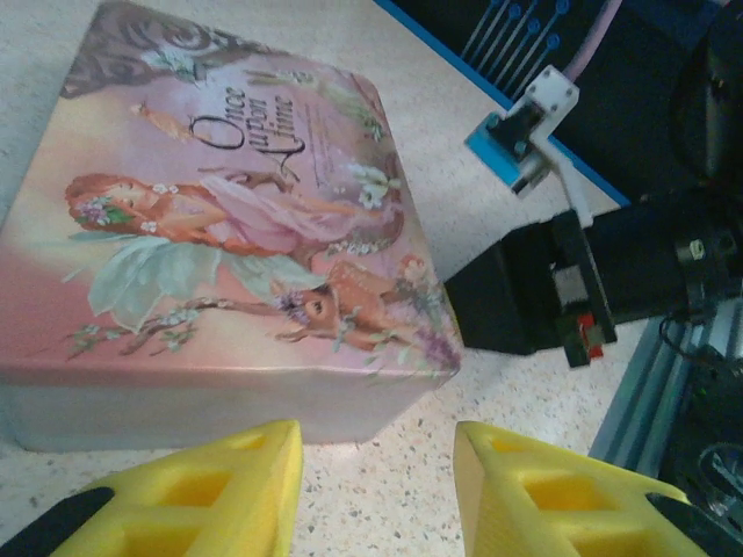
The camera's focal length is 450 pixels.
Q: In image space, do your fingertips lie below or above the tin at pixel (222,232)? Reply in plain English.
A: The fingertips appear below the tin at pixel (222,232) in the photo.
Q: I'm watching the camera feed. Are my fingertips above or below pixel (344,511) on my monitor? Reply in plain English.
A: In the shot, the fingertips are above pixel (344,511).
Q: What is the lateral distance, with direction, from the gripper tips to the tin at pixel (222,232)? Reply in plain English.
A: It comes to 66 millimeters to the left.
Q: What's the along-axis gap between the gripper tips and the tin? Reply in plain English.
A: 108 millimeters more.
